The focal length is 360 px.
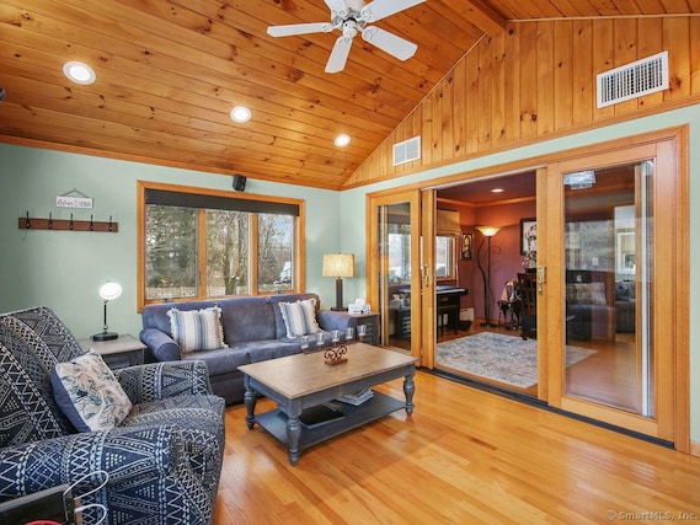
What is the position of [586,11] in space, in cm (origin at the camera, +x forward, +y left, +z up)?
(283, -181, 192)

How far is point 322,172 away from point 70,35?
2.87 meters

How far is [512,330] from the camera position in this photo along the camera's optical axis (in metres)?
6.40

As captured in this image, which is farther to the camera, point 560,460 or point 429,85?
point 429,85

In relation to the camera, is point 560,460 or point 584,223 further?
point 584,223

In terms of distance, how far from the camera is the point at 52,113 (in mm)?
2953

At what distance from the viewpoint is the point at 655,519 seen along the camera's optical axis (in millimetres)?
1828

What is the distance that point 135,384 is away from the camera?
6.83 ft

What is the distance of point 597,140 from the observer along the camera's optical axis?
2832 mm

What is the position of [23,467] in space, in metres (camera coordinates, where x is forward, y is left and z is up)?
(1.13, 1.03, -0.65)

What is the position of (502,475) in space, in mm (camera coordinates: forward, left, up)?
(2171, -900, -1257)

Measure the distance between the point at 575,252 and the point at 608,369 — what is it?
945 millimetres

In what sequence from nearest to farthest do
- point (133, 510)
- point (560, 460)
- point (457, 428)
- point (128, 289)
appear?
point (133, 510)
point (560, 460)
point (457, 428)
point (128, 289)

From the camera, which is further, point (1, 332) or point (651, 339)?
point (651, 339)

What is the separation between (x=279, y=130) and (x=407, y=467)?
335 cm

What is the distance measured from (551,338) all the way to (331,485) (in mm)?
2171

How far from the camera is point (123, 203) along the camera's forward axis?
356cm

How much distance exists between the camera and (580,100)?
2928 mm

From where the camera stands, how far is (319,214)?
5078mm

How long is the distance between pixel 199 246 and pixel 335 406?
2413mm

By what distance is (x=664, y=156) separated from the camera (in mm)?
2539

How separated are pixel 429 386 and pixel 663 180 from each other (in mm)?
2519

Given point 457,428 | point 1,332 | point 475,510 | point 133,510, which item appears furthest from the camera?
point 457,428
